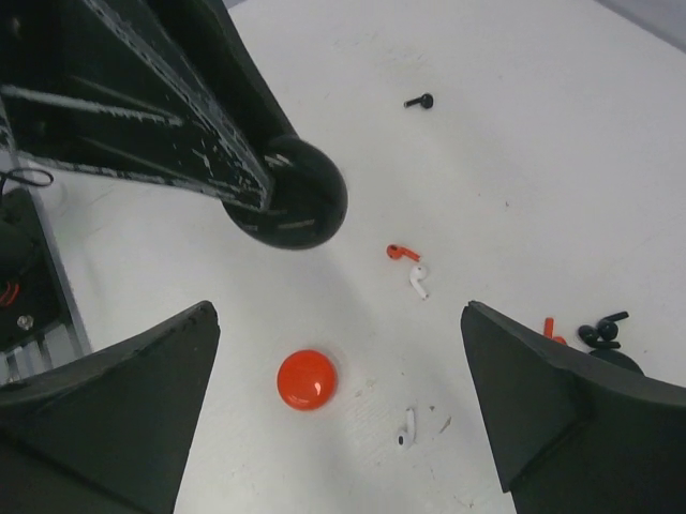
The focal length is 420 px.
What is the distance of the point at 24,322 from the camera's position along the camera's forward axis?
15.90 inches

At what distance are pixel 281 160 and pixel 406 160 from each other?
1.067ft

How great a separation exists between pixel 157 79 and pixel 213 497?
0.321 meters

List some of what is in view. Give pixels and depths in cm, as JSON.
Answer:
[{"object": "small white short-stemmed earbud", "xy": [409, 431], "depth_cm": 32.9}, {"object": "single black short-stemmed earbud", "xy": [420, 103], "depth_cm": 47.4}, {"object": "round red plastic puck", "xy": [308, 379], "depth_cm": 34.0}, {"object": "tiny red short-stemmed earbud", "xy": [402, 253], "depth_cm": 39.3}]

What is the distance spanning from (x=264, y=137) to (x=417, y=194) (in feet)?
0.953

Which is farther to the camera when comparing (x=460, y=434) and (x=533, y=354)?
(x=460, y=434)

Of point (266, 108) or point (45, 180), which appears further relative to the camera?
point (45, 180)

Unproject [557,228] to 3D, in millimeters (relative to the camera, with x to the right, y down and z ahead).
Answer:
(201, -30, 390)

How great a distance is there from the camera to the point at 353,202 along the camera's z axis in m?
0.429

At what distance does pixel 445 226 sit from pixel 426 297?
7.7cm

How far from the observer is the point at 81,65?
118 millimetres

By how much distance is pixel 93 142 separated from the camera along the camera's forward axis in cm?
13.5

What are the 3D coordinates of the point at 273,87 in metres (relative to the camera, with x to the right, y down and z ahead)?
(-0.088, -0.215, 0.517)

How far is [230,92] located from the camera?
0.481 ft

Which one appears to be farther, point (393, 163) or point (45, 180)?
point (45, 180)

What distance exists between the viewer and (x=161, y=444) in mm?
103

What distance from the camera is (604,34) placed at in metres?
0.491

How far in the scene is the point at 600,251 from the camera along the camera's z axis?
1.234ft
